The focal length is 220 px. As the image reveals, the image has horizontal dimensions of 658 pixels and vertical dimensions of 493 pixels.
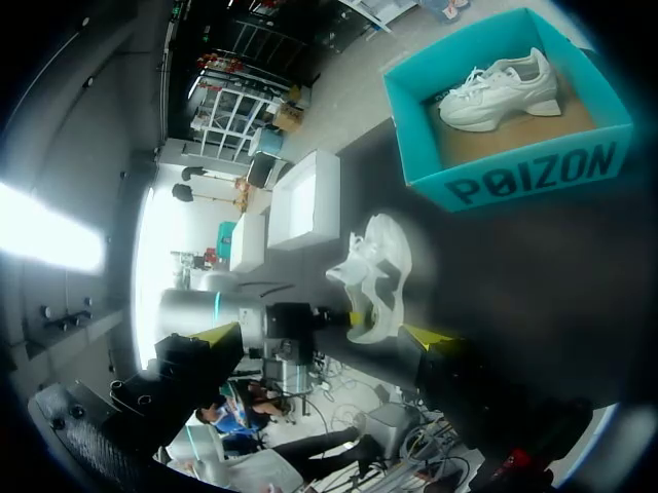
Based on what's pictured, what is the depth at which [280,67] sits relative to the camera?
3122 millimetres

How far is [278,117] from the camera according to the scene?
282.2cm

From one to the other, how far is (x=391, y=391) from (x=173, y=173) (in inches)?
212.15

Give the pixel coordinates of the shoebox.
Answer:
[515,175]

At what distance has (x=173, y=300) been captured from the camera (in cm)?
27.7

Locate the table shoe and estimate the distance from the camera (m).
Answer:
(375, 273), 0.428 m

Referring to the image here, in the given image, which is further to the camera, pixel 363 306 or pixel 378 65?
pixel 378 65

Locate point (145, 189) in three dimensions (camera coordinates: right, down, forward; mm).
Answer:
(-3818, -1262, 3417)

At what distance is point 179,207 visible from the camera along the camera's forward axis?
3.853 meters

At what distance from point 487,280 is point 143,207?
511.2 cm

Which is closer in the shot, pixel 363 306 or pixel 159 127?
pixel 363 306

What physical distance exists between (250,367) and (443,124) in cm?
256.5

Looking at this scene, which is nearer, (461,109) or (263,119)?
(461,109)

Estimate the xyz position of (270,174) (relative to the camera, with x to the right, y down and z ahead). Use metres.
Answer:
(-0.446, -0.643, 1.782)

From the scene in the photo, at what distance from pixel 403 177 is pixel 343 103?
2.196m

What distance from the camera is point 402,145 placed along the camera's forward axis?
30.2 cm

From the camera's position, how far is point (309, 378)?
1.994 metres

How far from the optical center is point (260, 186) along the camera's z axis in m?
1.833

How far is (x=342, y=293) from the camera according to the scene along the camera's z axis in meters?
0.630
